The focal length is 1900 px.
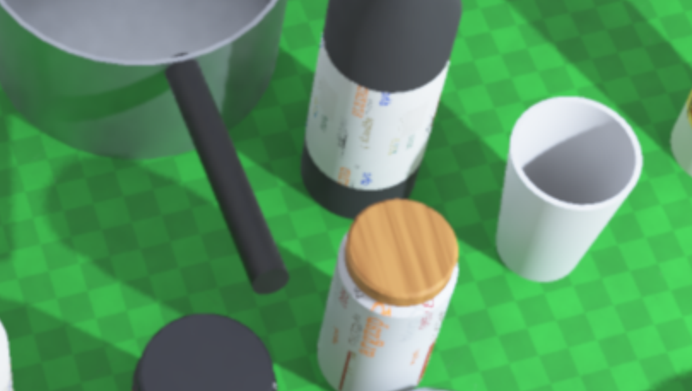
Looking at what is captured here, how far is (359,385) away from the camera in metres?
1.132

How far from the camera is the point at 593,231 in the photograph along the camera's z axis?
1151 mm

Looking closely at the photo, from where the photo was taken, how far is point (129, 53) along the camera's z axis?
4.140 feet

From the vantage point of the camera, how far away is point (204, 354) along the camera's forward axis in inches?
40.69

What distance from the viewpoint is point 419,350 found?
110.1 cm

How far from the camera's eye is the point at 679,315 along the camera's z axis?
1213 mm

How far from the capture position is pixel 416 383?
115.4 cm

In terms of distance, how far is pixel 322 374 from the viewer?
1.165m
